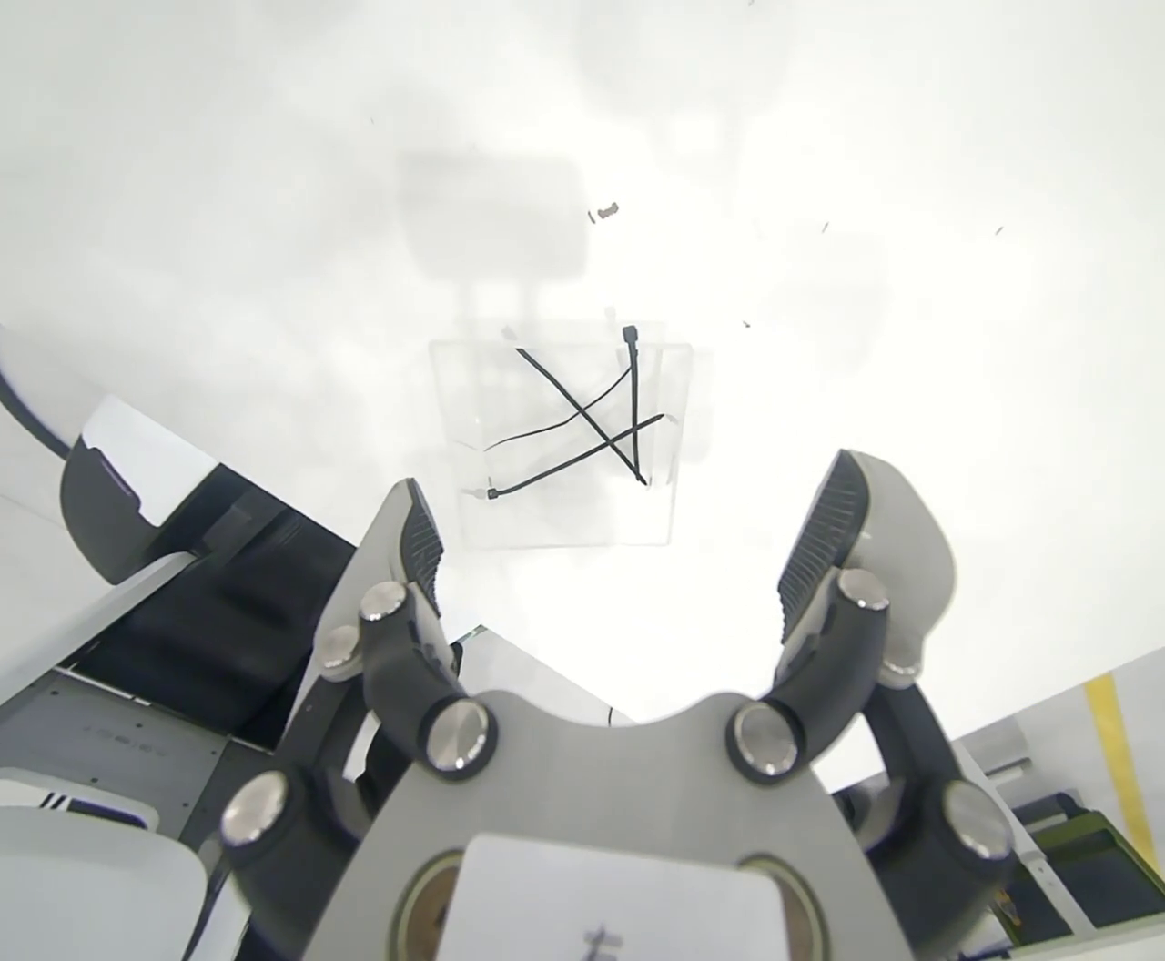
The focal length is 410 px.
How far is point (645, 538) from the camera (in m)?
0.239
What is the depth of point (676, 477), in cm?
22.0
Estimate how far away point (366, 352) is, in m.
0.179
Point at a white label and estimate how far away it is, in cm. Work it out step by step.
Position in the image: (528, 899)
Opposite edges: (453, 897), (780, 897)
Apparent span = 780 - 453 = 327 px
Real span ≈ 3.4 cm
Depth = focal length · real span / apparent span = 410 · 3.4 / 327 = 4.3 cm
